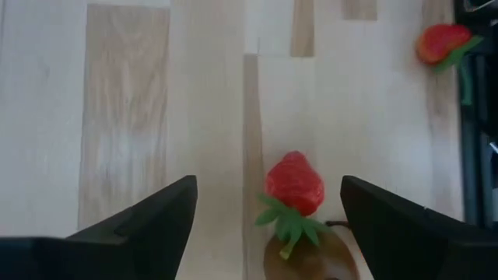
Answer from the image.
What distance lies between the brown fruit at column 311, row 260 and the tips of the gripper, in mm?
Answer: 42 millimetres
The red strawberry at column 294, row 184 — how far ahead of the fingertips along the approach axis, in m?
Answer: 0.012 metres
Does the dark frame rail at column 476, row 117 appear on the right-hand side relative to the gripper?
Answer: yes
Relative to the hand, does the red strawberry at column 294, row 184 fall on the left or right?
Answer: right
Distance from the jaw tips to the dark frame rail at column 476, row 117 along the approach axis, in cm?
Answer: 6.4 centimetres
